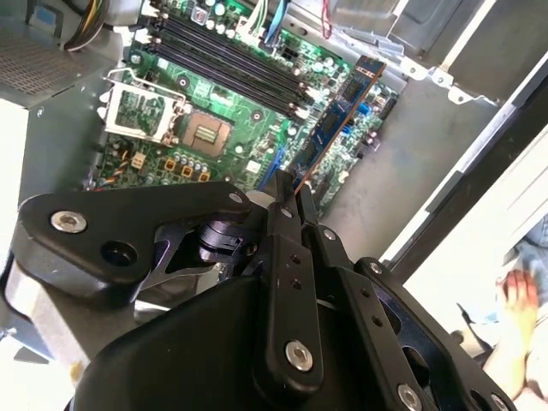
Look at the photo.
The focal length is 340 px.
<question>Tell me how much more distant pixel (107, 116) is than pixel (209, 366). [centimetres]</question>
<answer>23.5 cm</answer>
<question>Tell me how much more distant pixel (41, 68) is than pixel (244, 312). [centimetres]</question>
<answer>15.2 cm</answer>
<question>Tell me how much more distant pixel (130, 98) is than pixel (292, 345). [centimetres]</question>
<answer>24.6 cm</answer>
